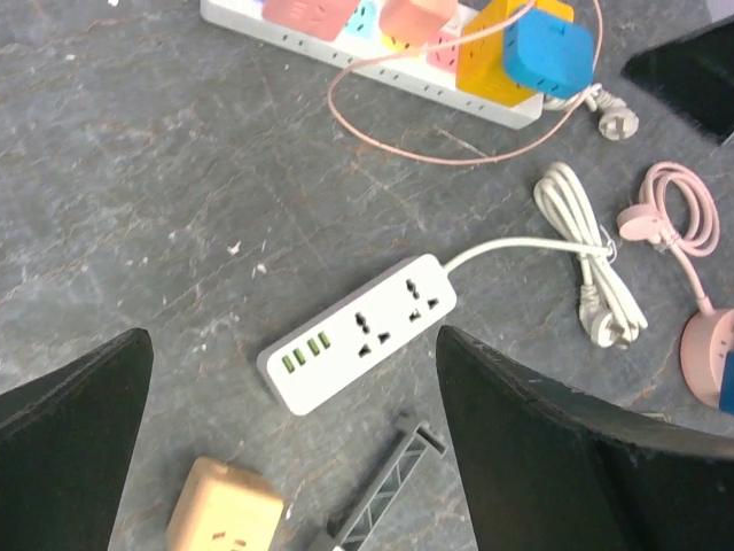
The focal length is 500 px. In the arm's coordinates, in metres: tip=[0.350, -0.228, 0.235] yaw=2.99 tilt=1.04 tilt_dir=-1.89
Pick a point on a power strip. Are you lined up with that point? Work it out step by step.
Power strip: at (356, 333)
Spot straight below the gripper: (209, 343)
Offset right in the picture ≈ 0.103 m
Offset up in the picture ≈ 0.007 m
Picture right, in the arm's axes = (cos(yaw), sin(yaw)) = (cos(2.99), sin(2.99)) = (-0.989, 0.151)
Picture up, in the arm's axes = (-sin(yaw), cos(yaw)) = (-0.151, -0.989)
Move = offset right × picture right + offset up × picture up = 0.103 × (-0.989, 0.151) + 0.007 × (-0.151, -0.989) = (-0.103, 0.009) m
Goal = tip + move = (0.350, -0.228) + (-0.103, 0.009) = (0.247, -0.219) m
Length of the move = √((-0.103)² + 0.009²) = 0.103 m
Lined up (within 0.02 m)? 0.103 ≥ 0.02, so no
